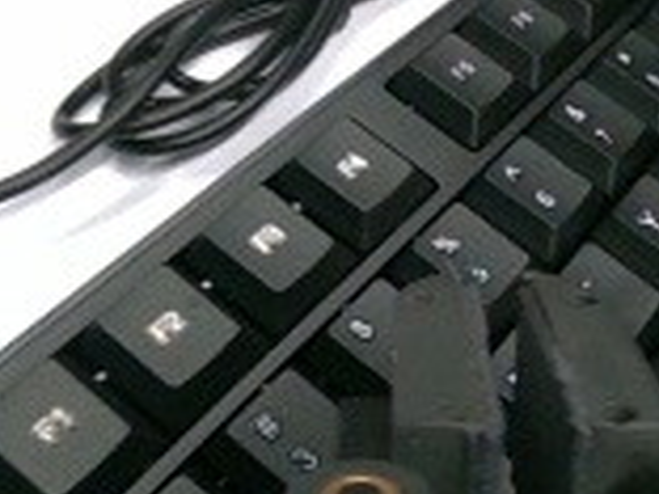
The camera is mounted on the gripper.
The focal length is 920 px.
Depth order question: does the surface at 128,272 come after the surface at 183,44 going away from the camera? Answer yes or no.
No.

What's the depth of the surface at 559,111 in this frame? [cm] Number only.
15.2

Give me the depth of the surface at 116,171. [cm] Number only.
16.0

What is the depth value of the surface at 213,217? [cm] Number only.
13.5

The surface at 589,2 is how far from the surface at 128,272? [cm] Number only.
9.9

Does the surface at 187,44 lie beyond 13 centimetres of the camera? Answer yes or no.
Yes.

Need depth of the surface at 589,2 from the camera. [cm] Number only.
16.9

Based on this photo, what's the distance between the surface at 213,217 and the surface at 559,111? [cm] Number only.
6.0

